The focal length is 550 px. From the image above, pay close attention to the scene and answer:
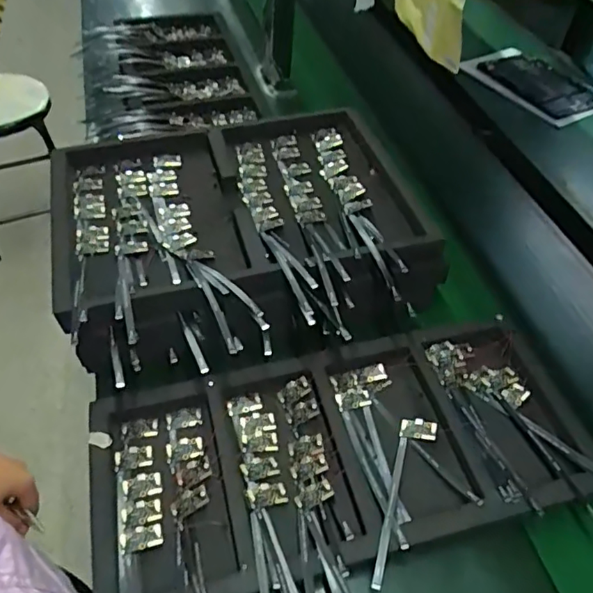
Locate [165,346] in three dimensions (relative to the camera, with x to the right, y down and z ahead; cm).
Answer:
(-14.4, 5.6, 60.5)

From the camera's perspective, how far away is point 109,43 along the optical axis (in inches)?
41.06

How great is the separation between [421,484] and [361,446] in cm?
6.8

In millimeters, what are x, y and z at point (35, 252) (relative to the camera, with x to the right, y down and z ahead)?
(-795, -134, 1673)

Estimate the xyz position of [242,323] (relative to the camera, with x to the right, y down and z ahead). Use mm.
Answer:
(-60, 30, 607)

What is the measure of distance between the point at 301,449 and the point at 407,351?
0.169 metres

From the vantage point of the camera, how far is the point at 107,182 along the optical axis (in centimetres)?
72.3

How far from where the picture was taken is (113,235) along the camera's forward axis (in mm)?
658

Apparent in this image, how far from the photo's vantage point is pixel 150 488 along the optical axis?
53.5 cm

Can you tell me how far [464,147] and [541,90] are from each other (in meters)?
0.251

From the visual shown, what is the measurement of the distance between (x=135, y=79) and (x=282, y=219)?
474 mm

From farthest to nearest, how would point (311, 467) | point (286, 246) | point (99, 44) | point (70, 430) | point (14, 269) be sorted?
point (14, 269), point (70, 430), point (99, 44), point (286, 246), point (311, 467)

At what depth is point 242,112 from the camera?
89.5 centimetres

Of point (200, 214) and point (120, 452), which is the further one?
point (200, 214)

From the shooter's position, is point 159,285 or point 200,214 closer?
point 159,285

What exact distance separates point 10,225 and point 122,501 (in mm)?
1428

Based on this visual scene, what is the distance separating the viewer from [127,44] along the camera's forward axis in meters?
1.029

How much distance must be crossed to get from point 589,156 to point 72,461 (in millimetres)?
1473

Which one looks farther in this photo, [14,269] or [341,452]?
[14,269]

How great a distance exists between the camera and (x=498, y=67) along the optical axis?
1.371 meters

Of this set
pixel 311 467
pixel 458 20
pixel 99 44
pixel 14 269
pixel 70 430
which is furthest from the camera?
pixel 14 269

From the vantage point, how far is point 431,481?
54.7 cm

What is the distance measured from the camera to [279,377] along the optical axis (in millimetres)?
609
